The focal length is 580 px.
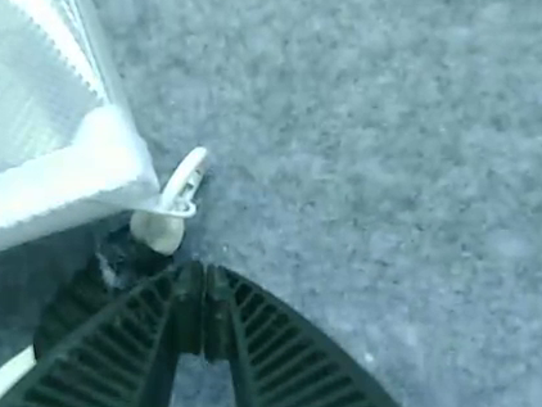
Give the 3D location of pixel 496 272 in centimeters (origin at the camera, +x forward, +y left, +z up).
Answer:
(13.6, -5.1, -1.6)

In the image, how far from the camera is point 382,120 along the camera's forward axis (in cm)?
13.8

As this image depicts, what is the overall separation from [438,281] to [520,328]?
0.067 feet

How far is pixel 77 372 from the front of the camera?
9.1 cm

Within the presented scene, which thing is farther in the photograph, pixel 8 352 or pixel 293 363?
pixel 8 352

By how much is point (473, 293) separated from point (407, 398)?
0.091 ft

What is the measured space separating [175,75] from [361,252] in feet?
0.201

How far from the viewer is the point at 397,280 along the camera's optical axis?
0.445 feet

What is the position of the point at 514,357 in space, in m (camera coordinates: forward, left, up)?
(0.135, -0.054, -0.034)

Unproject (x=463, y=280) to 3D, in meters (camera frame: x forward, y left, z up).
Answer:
(0.136, -0.044, -0.017)

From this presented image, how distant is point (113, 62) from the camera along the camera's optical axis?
0.139 meters

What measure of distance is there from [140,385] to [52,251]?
5.7 cm

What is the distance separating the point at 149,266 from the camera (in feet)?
0.408

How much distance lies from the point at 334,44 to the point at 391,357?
0.074 metres

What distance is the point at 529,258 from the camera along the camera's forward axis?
0.136 metres

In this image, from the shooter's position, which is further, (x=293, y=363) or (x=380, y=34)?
(x=380, y=34)

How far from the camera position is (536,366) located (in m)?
0.134

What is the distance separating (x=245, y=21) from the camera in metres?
0.139

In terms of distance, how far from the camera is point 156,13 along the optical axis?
0.139 metres

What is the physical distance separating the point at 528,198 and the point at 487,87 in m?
0.027

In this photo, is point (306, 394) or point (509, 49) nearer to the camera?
point (306, 394)
